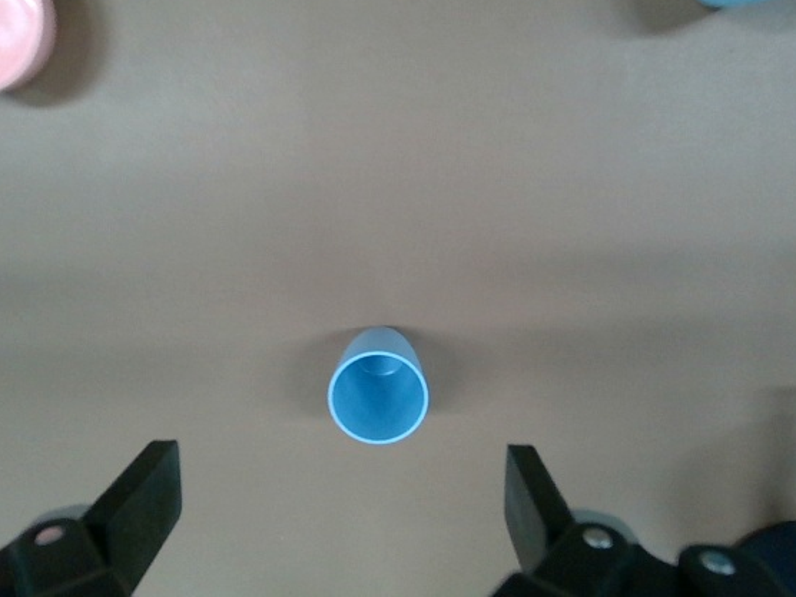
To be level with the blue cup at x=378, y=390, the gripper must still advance 339 millimeters.
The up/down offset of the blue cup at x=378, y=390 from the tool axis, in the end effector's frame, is 105 millimeters down.
